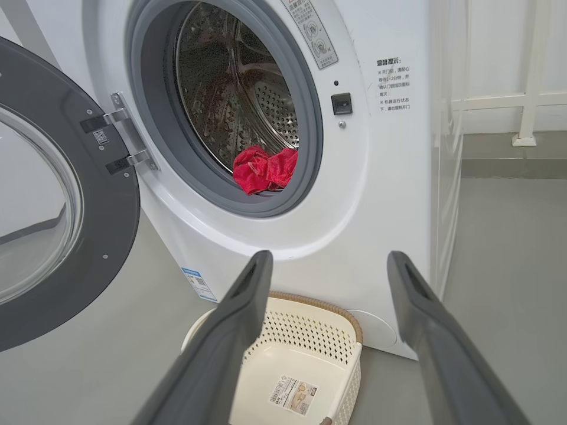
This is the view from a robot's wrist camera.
> Which is farther from the spot the photo was taken from, pixel column 544, row 376 or pixel column 91, row 315?
pixel column 91, row 315
> closer one? the white railing seen at column 533, row 94 / pixel column 172, row 102
pixel column 172, row 102
> Depth-wise, pixel column 544, row 372 or pixel column 530, row 321: which comes first?
pixel column 544, row 372
> How far is pixel column 527, row 128 from me, looking through this camera? Report lengths in m.
0.963
> How far does the camera sit from pixel column 257, row 232? Report lengths in m.
0.551
> Pixel column 91, row 315 is how far from the white railing seen at column 533, row 94? Report lengths in m.
1.638
